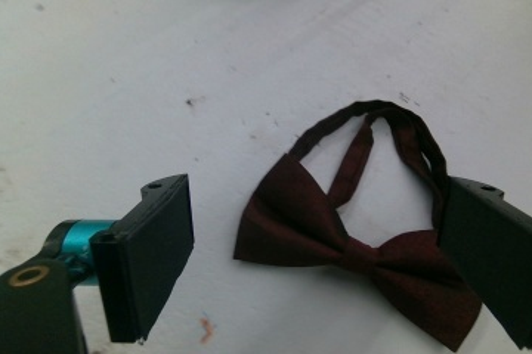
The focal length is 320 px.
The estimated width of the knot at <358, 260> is 0.6 inches.
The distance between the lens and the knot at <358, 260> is 6.0 inches.
